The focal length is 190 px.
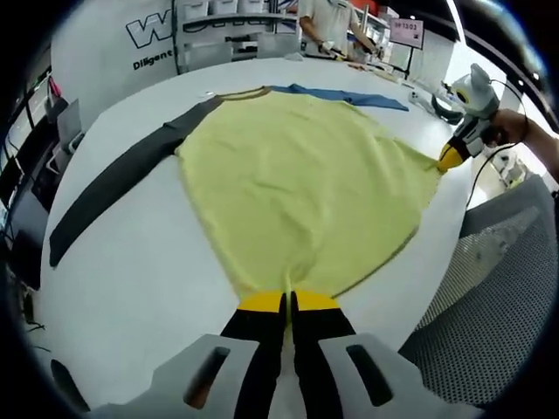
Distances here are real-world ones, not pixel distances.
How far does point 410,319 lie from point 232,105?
412 mm

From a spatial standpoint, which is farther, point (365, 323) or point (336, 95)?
point (336, 95)

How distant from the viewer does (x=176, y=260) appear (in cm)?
13.3

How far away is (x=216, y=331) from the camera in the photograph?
0.340ft

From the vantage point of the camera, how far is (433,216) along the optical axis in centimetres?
17.5

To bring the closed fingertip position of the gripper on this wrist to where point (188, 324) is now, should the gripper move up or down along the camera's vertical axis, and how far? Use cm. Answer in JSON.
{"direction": "down", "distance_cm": 3.4}

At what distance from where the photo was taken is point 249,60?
0.80 m

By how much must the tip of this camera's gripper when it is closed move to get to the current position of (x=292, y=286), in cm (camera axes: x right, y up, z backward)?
(0.8, -0.6, -0.2)

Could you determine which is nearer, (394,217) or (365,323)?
(365,323)

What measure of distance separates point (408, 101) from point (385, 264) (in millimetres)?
729

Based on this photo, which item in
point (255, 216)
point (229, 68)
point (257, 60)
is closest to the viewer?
point (255, 216)

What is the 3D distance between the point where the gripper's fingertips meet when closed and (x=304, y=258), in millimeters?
27

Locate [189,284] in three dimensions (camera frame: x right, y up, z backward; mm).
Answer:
(-73, -59, -123)

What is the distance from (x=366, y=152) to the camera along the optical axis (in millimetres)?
233

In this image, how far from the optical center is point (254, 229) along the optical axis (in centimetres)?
15.4

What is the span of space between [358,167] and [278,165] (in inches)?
3.86

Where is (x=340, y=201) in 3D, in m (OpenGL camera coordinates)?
(0.055, 0.008, -0.176)

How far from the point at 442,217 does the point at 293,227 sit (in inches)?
7.73

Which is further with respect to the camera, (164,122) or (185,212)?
(164,122)

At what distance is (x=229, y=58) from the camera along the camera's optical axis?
1.33m

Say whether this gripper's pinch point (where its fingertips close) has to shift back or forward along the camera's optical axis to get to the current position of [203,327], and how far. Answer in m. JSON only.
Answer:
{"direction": "back", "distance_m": 0.020}

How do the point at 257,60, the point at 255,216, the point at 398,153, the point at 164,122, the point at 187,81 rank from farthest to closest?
the point at 257,60, the point at 187,81, the point at 164,122, the point at 398,153, the point at 255,216

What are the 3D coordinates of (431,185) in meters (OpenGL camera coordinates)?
(0.215, 0.035, -0.208)

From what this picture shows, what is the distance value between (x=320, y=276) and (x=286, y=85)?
47.9 cm

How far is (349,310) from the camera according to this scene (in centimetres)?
11.7

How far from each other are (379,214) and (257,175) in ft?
0.44

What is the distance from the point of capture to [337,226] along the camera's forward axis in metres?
0.16
